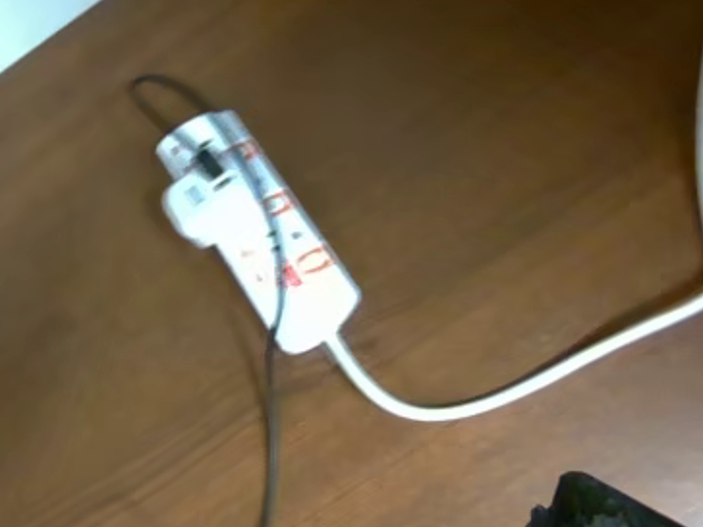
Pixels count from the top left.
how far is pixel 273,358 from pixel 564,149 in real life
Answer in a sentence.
Measured in 3D, the distance from pixel 564,149 to pixel 273,358 is 265mm.
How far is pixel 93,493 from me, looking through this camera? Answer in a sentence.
Pixel 93,493 lies at roughly 441mm from the camera.
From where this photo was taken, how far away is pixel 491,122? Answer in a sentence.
The distance from the camera to pixel 491,122 is 505mm.
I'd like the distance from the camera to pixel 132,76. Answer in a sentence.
From where the picture was taken, pixel 132,76 is about 551mm away.
